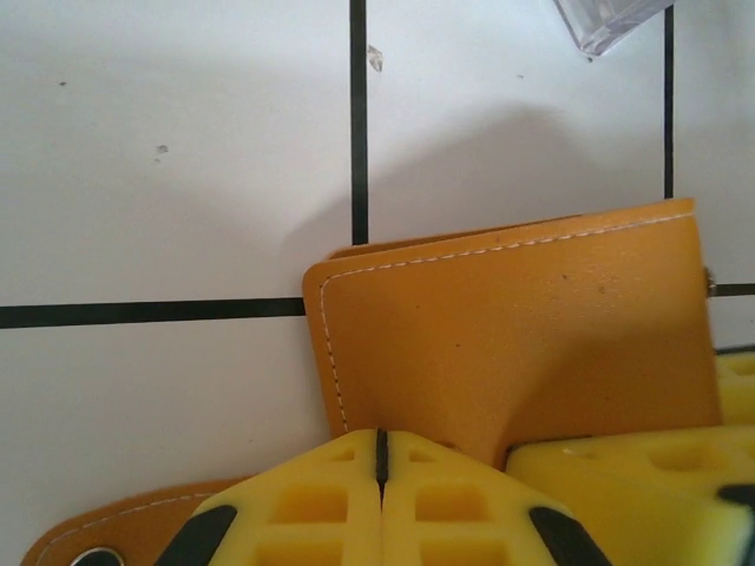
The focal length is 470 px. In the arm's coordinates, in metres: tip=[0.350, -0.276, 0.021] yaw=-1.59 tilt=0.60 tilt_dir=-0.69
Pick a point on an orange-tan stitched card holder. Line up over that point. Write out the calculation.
Orange-tan stitched card holder: at (484, 341)
Spot straight below the gripper: (357, 434)
Offset right in the picture ≈ 0.016 m
Offset up in the picture ≈ 0.023 m
Picture right, in the arm's axes = (cos(yaw), sin(yaw)) = (cos(-1.59), sin(-1.59)) = (-0.019, -1.000)
Picture up, in the arm's axes = (-sin(yaw), cos(yaw)) = (1.000, -0.019)
Move = offset right × picture right + offset up × picture up = 0.016 × (-0.019, -1.000) + 0.023 × (1.000, -0.019) = (0.023, -0.016) m
Target = tip + move = (0.350, -0.276) + (0.023, -0.016) = (0.373, -0.292) m
Length of the move = √(0.023² + (-0.016)²) = 0.028 m
Lined up to begin with (within 0.02 m)? 0.028 ≥ 0.02, so no
